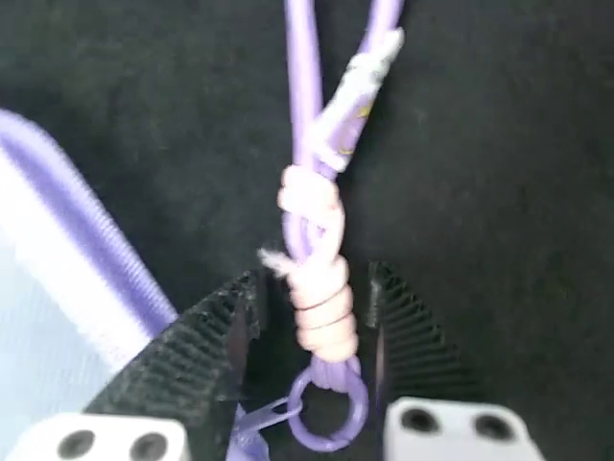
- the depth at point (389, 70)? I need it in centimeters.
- Close to 12.3 cm.
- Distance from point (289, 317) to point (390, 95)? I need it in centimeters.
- It comes to 7.1 cm.
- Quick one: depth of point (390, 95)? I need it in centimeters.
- Around 12.4 cm.
